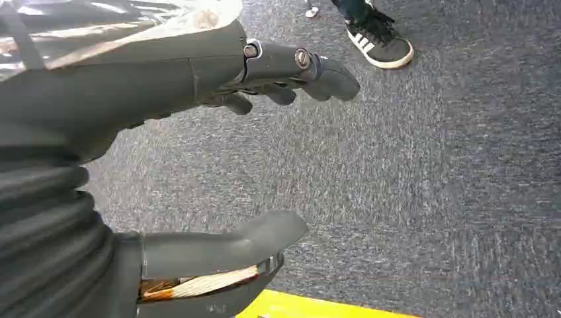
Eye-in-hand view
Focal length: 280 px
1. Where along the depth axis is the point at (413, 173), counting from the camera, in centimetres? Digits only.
66.1
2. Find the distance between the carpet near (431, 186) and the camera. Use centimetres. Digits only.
63.0
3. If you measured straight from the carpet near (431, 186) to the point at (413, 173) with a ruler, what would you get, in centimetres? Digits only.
4.9
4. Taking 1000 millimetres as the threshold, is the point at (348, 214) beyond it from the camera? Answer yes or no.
No
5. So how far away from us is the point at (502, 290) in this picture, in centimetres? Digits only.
50.1
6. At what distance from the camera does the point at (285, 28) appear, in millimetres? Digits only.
1175
